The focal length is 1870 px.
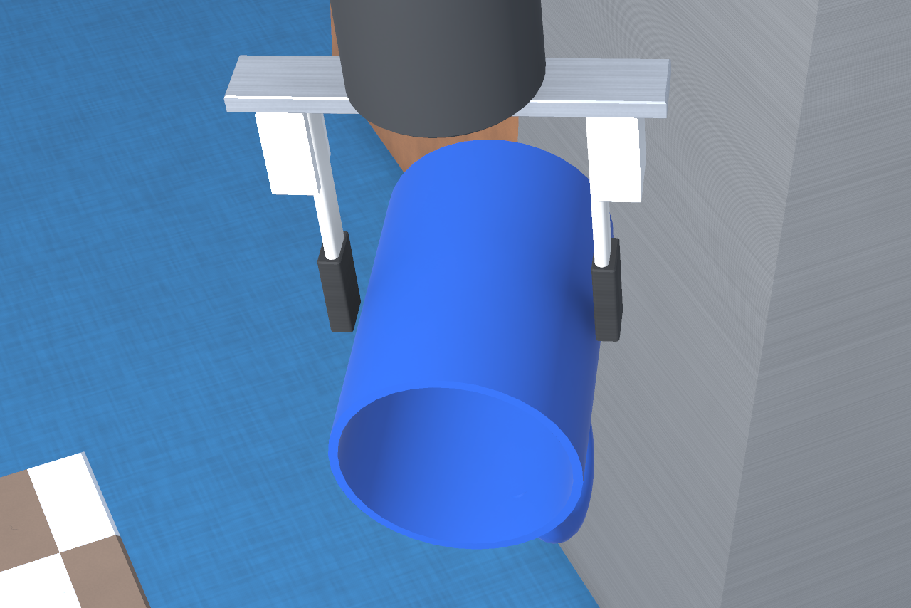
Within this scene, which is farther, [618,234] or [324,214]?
[618,234]

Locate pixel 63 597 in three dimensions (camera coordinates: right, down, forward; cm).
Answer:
(-16.3, 12.2, 78.2)

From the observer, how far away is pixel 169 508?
6.022ft

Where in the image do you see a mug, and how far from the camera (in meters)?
(482,326), 0.559 meters

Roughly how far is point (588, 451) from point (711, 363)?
2.439ft

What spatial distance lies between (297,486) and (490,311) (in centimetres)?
131.7

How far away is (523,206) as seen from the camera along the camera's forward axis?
0.599 metres

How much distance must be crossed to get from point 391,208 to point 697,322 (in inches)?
30.78

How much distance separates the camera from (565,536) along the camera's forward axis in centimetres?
61.7

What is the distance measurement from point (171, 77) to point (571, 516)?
1.830 metres

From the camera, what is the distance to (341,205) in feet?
7.172

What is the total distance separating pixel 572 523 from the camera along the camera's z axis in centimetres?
62.1

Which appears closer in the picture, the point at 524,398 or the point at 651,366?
the point at 524,398

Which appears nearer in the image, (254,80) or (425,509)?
(254,80)

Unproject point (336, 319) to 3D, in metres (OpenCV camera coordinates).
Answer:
(-0.038, 0.005, 0.600)

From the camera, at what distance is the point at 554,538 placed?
61.3 cm

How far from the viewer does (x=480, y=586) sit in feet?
5.794

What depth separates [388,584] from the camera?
69.59 inches
